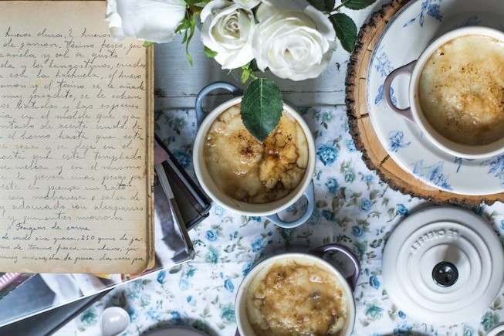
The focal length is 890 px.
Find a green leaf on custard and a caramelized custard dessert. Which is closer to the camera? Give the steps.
Green leaf on custard: at (262, 107), depth ≈ 65.6 cm
Caramelized custard dessert: at (255, 158), depth ≈ 79.0 cm
Depths: 65.6 < 79.0
Closer to the camera: green leaf on custard
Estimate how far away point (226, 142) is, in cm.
79.2
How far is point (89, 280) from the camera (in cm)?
79.4
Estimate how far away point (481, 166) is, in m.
0.76
